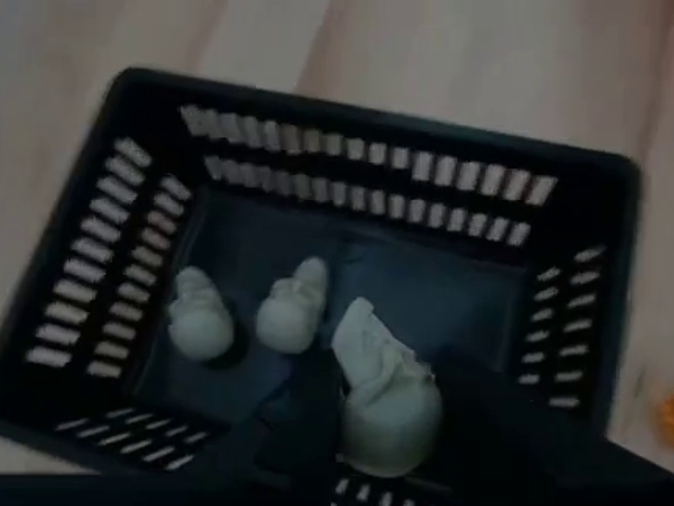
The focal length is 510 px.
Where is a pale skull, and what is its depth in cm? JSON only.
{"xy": [386, 391], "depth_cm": 9.7}
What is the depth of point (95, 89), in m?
0.22
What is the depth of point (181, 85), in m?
0.15
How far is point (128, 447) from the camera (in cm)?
14.1
